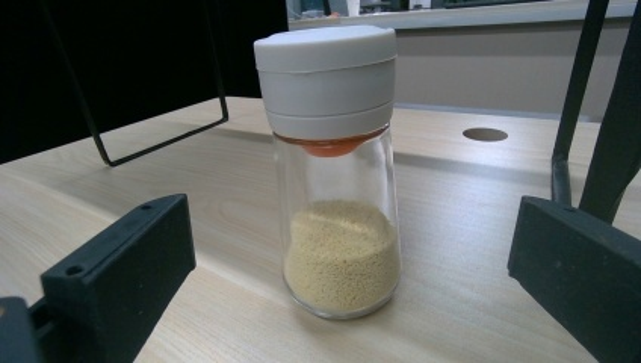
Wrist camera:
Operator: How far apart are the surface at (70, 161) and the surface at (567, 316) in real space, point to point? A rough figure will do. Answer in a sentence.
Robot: distance from the surface at (70, 161) to the surface at (567, 316) is roughly 20 in
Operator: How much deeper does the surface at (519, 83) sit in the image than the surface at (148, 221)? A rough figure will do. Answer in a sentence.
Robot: Depth-wise, the surface at (519, 83) exceeds the surface at (148, 221) by 49 in.
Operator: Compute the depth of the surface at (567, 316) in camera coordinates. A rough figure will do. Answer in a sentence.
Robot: As far as I can tell, the surface at (567, 316) is 3 in from the camera.
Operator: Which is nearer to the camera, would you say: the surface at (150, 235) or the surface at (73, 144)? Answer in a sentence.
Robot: In this photo, of the surface at (150, 235) and the surface at (73, 144), the one closer to the camera is the surface at (150, 235).
